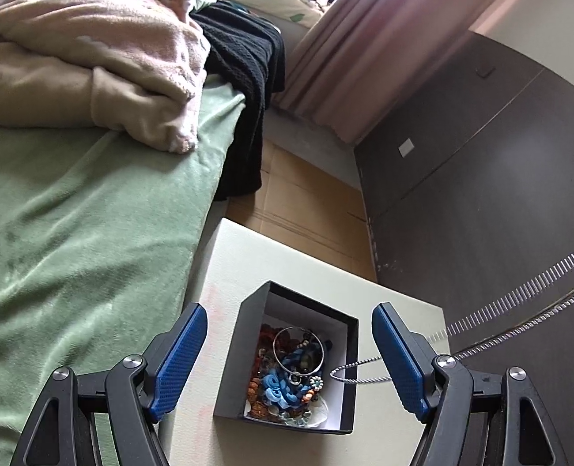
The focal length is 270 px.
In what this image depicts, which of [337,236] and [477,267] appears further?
[337,236]

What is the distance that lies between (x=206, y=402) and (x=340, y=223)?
105.9 centimetres

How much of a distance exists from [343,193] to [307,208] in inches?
12.30

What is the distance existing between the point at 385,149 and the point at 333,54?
59.1 centimetres

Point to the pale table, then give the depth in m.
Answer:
(286, 457), 0.183 m

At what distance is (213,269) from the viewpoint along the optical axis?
0.257 m

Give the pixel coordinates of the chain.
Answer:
(516, 332)

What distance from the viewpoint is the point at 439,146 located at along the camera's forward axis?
1023mm

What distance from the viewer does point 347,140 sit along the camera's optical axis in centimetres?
158.2

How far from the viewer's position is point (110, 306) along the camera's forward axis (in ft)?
0.614

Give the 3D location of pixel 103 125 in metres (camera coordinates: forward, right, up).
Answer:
(0.242, -0.210, 0.123)

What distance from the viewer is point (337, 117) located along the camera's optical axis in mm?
1478

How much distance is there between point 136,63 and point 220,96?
8.44 inches

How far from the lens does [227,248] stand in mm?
280

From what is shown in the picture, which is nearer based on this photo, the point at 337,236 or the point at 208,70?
the point at 208,70

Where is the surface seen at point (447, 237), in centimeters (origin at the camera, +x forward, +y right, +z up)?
(85.0, 57.4, -1.4)

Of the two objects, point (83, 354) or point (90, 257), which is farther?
point (90, 257)

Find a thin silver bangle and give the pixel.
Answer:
(298, 348)

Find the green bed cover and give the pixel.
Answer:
(43, 236)

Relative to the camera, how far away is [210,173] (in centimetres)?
34.6

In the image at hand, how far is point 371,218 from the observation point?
1.297 meters
